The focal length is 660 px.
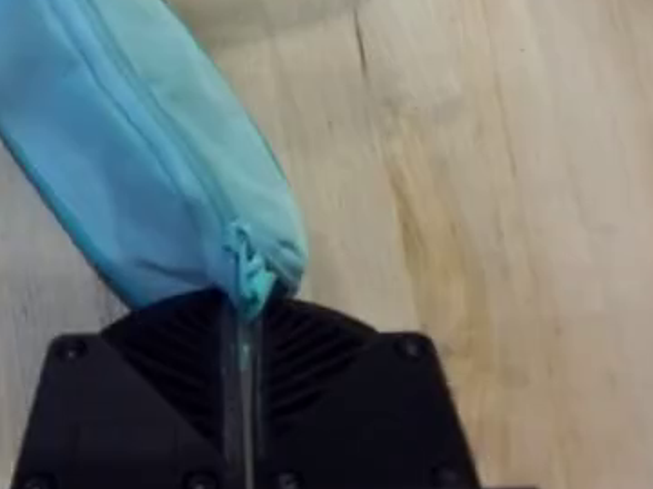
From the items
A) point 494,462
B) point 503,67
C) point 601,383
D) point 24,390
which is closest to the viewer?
point 24,390

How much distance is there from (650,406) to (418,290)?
0.388 feet

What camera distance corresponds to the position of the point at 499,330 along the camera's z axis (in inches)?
12.20

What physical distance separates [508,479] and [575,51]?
0.694 feet

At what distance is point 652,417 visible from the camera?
12.61 inches

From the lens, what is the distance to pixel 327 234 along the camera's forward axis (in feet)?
0.978

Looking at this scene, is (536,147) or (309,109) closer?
(309,109)

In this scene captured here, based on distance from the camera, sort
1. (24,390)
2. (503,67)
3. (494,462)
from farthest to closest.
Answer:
(503,67) → (494,462) → (24,390)

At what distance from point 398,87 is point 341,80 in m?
0.028

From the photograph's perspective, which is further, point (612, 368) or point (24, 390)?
point (612, 368)

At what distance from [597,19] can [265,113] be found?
0.605ft

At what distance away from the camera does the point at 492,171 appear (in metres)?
0.327

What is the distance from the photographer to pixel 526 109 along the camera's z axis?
339 mm

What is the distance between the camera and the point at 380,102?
31.9cm

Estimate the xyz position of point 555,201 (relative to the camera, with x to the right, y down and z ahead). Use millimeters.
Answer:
(107, -20, 332)

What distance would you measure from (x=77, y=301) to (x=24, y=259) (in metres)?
0.028

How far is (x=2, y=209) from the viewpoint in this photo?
263mm

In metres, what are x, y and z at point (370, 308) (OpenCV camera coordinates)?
(0.019, 0.028, 0.296)

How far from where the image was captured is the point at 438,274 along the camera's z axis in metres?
0.308

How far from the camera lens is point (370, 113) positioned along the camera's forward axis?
317 mm

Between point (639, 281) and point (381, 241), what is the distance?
126 mm

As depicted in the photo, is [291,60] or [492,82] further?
[492,82]

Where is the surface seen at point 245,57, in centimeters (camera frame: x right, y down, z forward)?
(-3.8, -8.7, 30.6)
